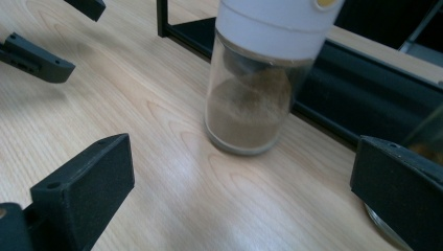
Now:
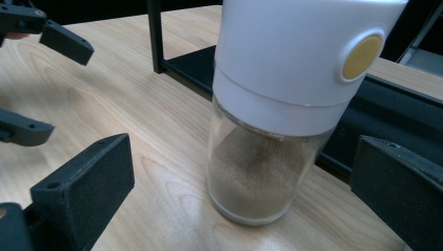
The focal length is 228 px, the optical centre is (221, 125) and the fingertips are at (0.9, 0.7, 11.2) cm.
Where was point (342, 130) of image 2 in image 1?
[327, 93]
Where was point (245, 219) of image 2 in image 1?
[236, 148]
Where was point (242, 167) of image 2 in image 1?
[236, 103]
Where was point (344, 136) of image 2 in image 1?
[328, 98]
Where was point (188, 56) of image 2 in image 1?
[191, 24]
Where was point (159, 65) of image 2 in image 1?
[163, 29]
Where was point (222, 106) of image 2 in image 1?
[223, 36]
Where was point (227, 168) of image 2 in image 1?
[223, 103]
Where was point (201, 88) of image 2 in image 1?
[201, 51]
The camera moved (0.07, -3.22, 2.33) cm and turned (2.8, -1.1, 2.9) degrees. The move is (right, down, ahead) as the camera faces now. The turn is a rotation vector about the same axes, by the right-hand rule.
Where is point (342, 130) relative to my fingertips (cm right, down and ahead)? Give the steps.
Match in image 1: (327, 93)
Lens distortion: small
With the camera's turn undone = (327, 93) rotated by (-2.8, 1.1, -2.9) degrees = (330, 99)
Disparity in y = 99 − 130 = -31 px
Pixels from centre = 99 − 125 = -26 px
Depth = (focal length × move down − pixels from centre × move ahead) ÷ disparity = (228 × (-3.22) − (-26) × 2.33) ÷ (-31) = (-734.16 − (-60.58)) ÷ (-31) = -673.58 ÷ (-31) = 21.7 cm
Right of the camera = (x − centre x) × depth ÷ focal length = (342 − 221) × 21.7 ÷ 228 = 11.5 cm
Down from the camera = (y − centre y) × depth ÷ focal length = (130 − 125) × 21.7 ÷ 228 = 0.5 cm
From the fingertips = (right, down, depth) − fingertips = (11.5, 0.5, 21.7) − (0.9, 0.7, 11.2) = (10.6, -0.2, 10.5) cm
Between the fingers? no
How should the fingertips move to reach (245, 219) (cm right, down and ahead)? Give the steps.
Match in image 1: (236, 148)
Lens distortion: small
With the camera's turn undone = (236, 148) rotated by (-2.8, 1.1, -2.9) degrees = (242, 158)
Disparity in y = 158 − 219 = -61 px
Pixels from centre = 158 − 125 = 33 px
Depth = (focal length × move down − pixels from centre × move ahead) ÷ disparity = (228 × (-3.22) − 33 × 2.33) ÷ (-61) = (-734.16 − 76.89) ÷ (-61) = -811.05 ÷ (-61) = 13.3 cm
Right of the camera = (x − centre x) × depth ÷ focal length = (245 − 221) × 13.3 ÷ 228 = 1.4 cm
Down from the camera = (y − centre y) × depth ÷ focal length = (219 − 125) × 13.3 ÷ 228 = 5.5 cm
From the fingertips = (right, down, depth) − fingertips = (1.4, 5.5, 13.3) − (0.9, 0.7, 11.2) = (0.5, 4.8, 2.1) cm
Between the fingers? no
